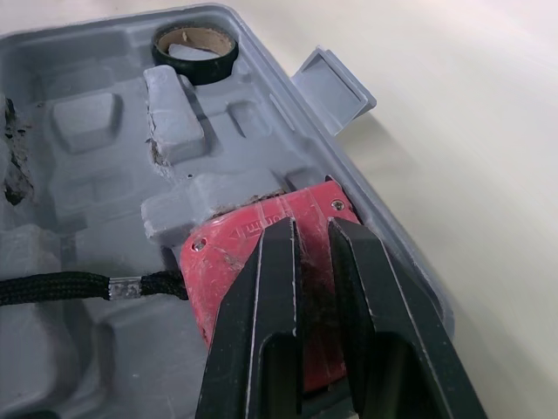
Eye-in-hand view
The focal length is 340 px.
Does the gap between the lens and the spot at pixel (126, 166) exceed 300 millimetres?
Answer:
no
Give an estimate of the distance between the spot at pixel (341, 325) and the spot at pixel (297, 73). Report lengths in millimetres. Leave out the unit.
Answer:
107
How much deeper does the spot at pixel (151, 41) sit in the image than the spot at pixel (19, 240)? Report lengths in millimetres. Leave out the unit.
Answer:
65
